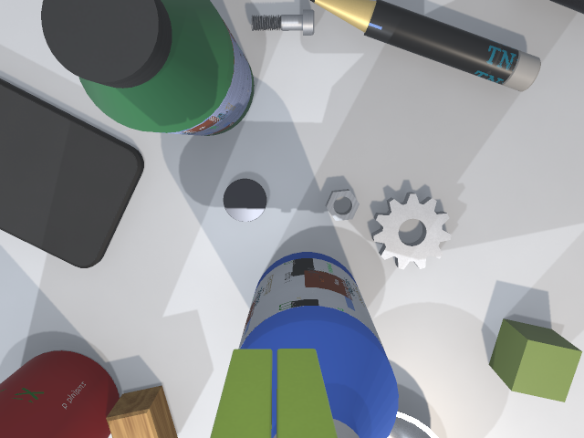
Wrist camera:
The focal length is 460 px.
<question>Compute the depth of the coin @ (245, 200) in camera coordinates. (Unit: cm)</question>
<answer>26.0 cm</answer>
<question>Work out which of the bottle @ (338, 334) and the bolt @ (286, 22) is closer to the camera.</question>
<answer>the bottle</answer>
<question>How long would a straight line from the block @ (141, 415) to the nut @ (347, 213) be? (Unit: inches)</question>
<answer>6.2 in</answer>
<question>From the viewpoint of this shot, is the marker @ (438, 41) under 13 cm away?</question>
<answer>no</answer>
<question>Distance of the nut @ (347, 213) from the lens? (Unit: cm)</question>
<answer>25.5 cm</answer>
